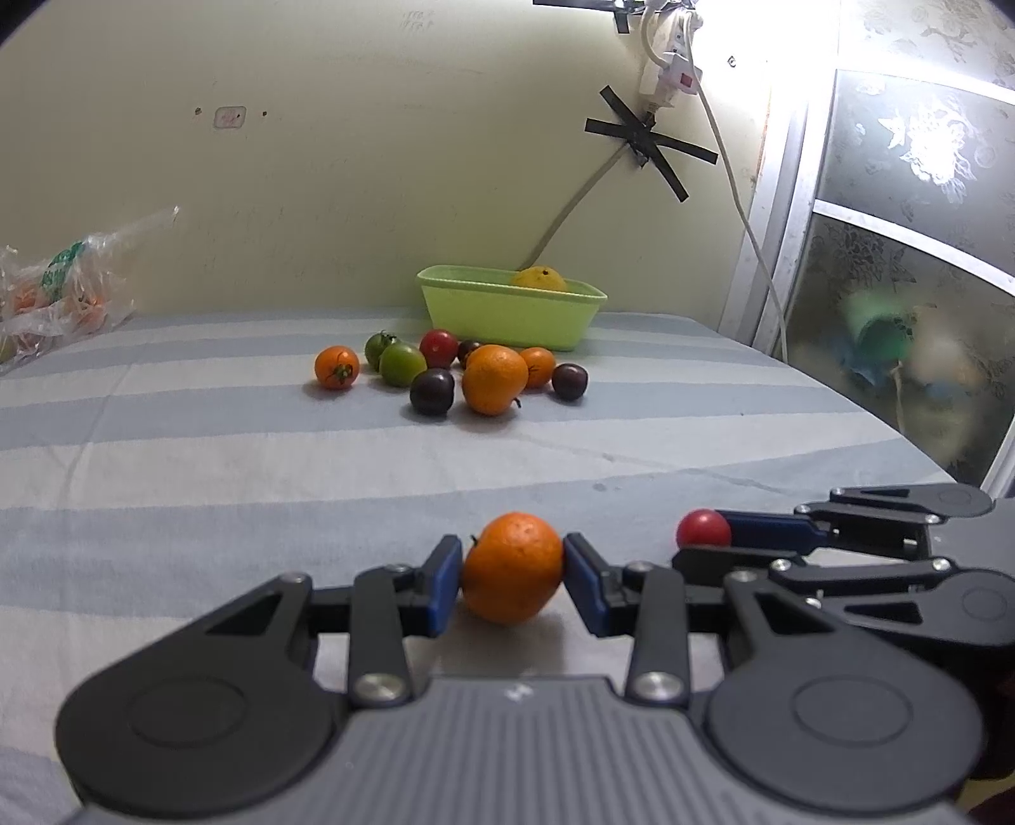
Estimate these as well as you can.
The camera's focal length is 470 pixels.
Which arrow key, left or right, moves a cursor on this image from the orange mandarin at <512, 567> toward the power strip?
right

Which way should the power strip slide to get farther from the centre of the photo, right or left?
right

Rotate this image 180 degrees: would the power strip then appear higher than the orange mandarin at <512, 567>?
no

If the arm drove the camera straight at either of the power strip or the orange mandarin at <512, 567> at the same speed, which would leave less time to stop before impact?
the orange mandarin

